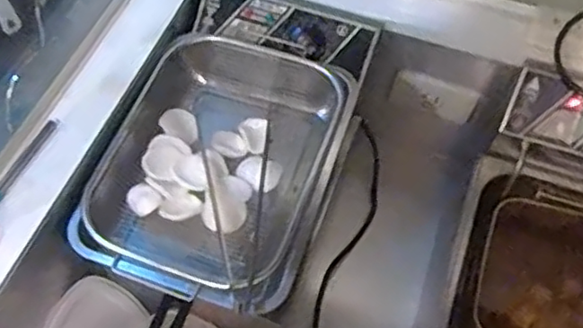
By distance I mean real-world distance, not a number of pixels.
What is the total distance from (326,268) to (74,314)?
0.366 meters

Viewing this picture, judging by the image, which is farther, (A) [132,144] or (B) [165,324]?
(A) [132,144]

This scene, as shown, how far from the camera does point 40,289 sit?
2.520 ft

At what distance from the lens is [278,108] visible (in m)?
0.872

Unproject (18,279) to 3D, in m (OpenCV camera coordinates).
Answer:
(-0.331, 0.139, 0.743)

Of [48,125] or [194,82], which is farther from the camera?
[194,82]

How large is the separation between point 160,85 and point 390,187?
1.297 ft

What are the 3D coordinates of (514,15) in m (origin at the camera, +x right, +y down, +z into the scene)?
(0.279, -0.187, 0.870)

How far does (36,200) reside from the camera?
68.8 centimetres

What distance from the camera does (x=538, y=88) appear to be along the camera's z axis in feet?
2.787

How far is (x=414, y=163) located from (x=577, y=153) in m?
0.233

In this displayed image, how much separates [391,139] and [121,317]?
48.3 cm

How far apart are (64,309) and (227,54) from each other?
401 millimetres

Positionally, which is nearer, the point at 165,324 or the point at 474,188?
the point at 165,324

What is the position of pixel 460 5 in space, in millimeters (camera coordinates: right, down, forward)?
(218, -207, 893)

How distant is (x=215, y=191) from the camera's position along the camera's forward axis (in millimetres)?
749

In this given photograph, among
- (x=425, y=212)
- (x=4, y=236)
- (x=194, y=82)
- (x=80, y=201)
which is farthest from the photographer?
(x=425, y=212)

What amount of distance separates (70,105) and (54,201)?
0.451 ft

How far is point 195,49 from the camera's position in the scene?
0.863 m

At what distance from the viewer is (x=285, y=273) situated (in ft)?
2.289

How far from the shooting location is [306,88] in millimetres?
871

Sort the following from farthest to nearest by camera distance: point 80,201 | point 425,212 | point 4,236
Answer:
point 425,212
point 80,201
point 4,236

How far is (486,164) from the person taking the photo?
2.864 feet
